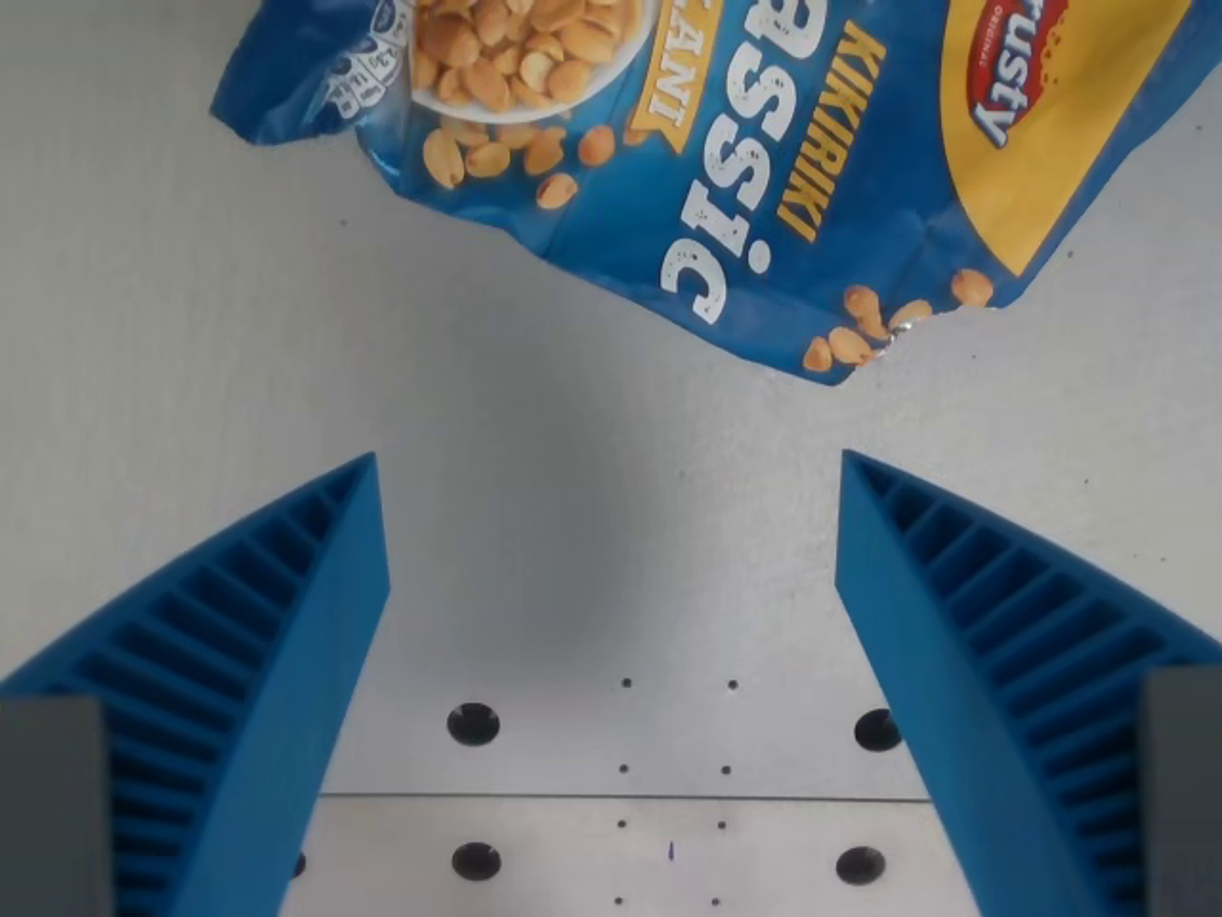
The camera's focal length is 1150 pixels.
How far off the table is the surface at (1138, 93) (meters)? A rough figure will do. Around 0.04 m.
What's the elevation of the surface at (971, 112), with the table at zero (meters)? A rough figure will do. Around 0.03 m.
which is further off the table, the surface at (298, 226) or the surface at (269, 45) The surface at (269, 45).
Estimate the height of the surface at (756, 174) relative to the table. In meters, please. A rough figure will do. Around 0.02 m.
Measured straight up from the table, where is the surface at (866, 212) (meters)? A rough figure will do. Around 0.03 m.
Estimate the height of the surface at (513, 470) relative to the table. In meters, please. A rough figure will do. Around 0.00 m.
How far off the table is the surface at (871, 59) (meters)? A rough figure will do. Around 0.02 m.
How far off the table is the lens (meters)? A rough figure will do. Around 0.32 m.
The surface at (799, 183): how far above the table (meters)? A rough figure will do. Around 0.02 m.
